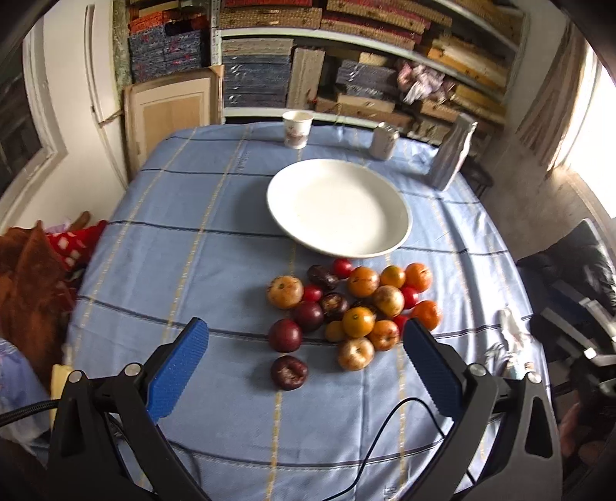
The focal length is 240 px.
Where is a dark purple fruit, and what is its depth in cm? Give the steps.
Location: (319, 275)
Edge pixels: (309, 268), (335, 287)
Size in pixels = √((335 − 309)² + (287 − 268)²) = 32 px
Real size ≈ 4.3 cm
Distance = focal length × real size / size in pixels = 240 × 4.3 / 32 = 32.2 cm
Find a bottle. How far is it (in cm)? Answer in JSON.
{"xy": [450, 157], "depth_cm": 45.9}
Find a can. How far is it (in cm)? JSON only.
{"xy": [385, 134], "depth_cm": 51.2}
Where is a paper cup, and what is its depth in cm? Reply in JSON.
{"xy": [298, 122], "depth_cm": 49.4}
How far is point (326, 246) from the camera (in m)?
0.364
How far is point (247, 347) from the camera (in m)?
0.273
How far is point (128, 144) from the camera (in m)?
1.068
